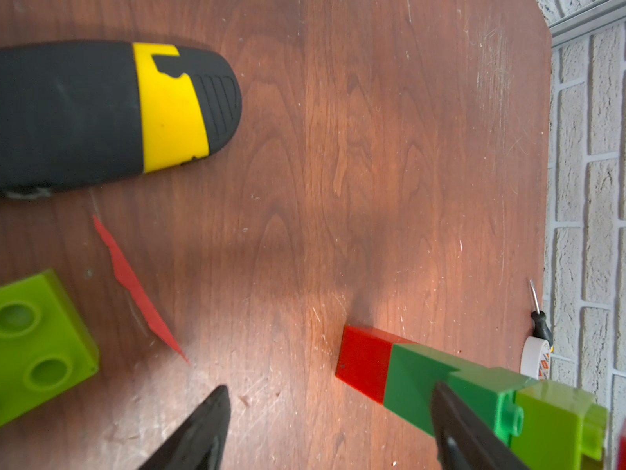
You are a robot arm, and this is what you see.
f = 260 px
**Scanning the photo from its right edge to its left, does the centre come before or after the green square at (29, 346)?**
Before

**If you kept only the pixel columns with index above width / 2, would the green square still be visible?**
No

